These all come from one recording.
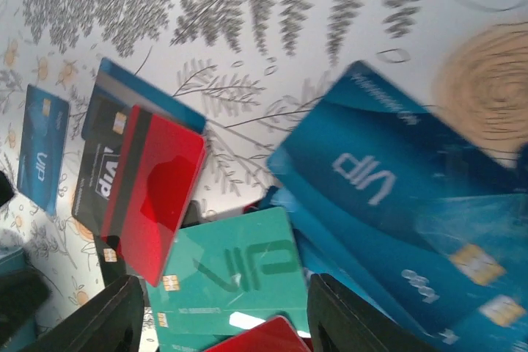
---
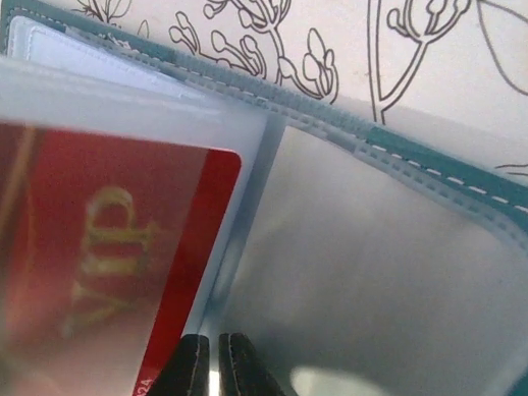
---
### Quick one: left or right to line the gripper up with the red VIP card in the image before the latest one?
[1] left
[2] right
[1]

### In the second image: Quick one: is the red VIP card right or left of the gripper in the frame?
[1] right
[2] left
[2]

